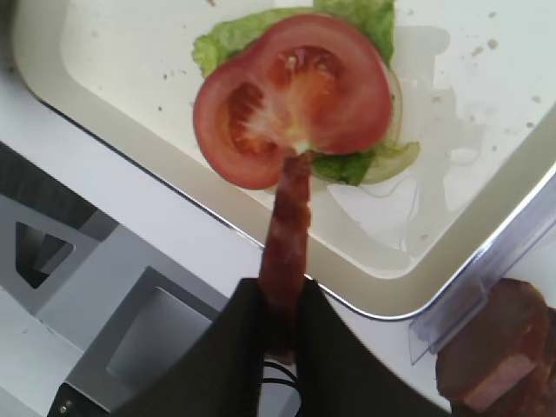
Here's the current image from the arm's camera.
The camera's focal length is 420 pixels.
Looking at this picture, how long is the tomato slice?
92 millimetres
Determine whether the tomato slice is narrower than 100 millimetres. True or false?
true
The tomato slice and the tray seen at [109, 62]: which is further from the camera?
the tray
